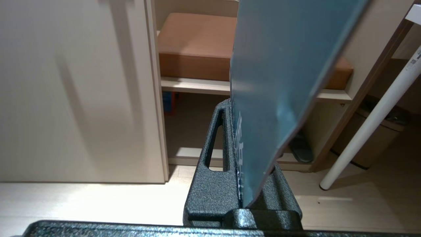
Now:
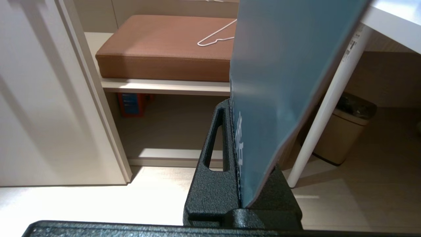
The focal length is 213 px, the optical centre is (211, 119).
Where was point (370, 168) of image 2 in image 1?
[397, 172]
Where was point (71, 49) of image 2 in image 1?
[146, 48]
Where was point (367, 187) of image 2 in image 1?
[396, 191]
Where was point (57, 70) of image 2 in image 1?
[126, 68]
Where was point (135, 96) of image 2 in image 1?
[170, 94]
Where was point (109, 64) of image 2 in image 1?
[164, 62]
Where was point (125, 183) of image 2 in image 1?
[164, 182]
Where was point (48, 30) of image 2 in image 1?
[129, 28]
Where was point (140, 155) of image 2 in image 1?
[177, 154]
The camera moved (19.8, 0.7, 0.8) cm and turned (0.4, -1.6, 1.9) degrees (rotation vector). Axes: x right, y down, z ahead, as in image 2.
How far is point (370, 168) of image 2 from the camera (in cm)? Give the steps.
In image 1: (397, 172)
Lens distortion: small
Without the rotation = (397, 172) rotated by (-0.4, 1.6, -1.9) degrees = (410, 168)
Parallax in x = 410 − 370 = 40 px
Pixels from centre = 410 − 211 = 199 px
Depth = (focal length × move right − pixels from centre × move ahead) ÷ parallax = (213 × 19.8 − 199 × 0.8) ÷ 40 = (4217.4 − 159.2) ÷ 40 = 4058.2 ÷ 40 = 101.5 cm
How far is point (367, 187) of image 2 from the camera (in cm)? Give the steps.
In image 1: (396, 191)
Lens distortion: too large to triangulate
Estimated depth ≈ 94.2 cm
